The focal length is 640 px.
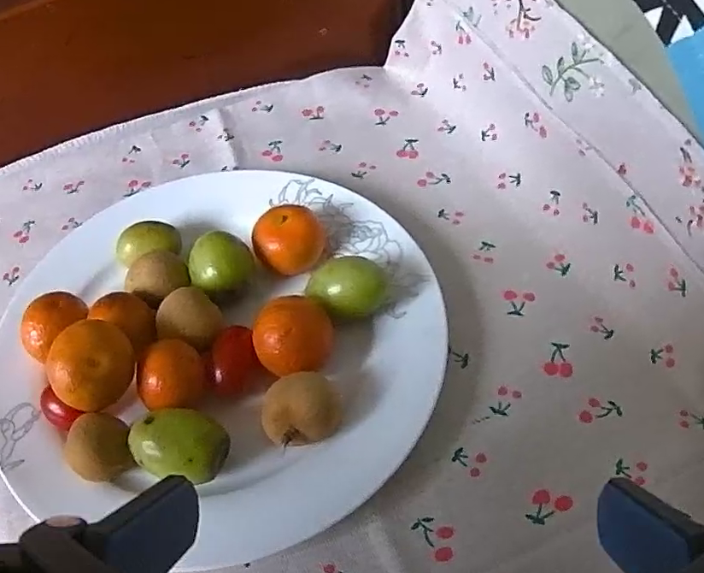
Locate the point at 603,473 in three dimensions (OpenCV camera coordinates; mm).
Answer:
(94, 69, 217)

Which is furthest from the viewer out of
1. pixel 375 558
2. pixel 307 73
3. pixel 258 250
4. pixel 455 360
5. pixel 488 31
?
pixel 307 73

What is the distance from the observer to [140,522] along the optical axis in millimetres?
100

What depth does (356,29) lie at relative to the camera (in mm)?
397

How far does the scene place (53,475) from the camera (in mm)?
223

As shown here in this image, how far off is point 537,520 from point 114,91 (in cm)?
34.1

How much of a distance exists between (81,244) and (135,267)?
53 mm

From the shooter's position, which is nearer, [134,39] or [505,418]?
[505,418]

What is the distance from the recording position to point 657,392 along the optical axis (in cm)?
24.0

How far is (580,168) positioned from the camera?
280 millimetres

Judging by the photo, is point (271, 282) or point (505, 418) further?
point (271, 282)

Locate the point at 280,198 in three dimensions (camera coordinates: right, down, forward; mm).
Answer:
(-36, -44, 317)

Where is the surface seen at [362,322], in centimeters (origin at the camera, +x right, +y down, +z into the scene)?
(0.4, 1.5, 26.9)

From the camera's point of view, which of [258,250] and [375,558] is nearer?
[375,558]

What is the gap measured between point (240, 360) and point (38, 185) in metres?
0.213

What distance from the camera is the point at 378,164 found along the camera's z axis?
1.151 ft

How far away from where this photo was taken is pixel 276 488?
219 millimetres

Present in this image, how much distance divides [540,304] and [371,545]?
0.133 m

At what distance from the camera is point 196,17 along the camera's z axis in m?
0.355

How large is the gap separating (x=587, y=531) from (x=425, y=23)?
0.306 meters

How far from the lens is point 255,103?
1.277 feet

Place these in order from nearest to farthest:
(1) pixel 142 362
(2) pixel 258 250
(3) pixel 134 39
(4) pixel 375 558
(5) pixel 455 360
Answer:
(4) pixel 375 558 → (1) pixel 142 362 → (5) pixel 455 360 → (2) pixel 258 250 → (3) pixel 134 39

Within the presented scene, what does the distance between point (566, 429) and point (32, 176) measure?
0.340 metres
